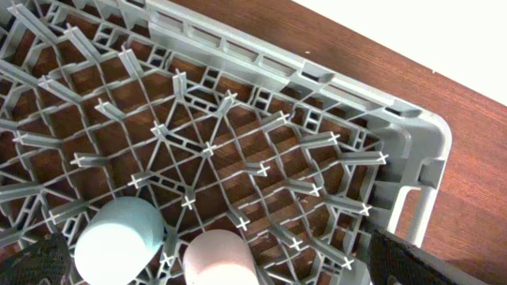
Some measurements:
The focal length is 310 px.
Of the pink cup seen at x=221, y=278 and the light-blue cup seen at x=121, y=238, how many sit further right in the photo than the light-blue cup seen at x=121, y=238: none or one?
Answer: One
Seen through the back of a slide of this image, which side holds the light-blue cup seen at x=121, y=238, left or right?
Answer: Right
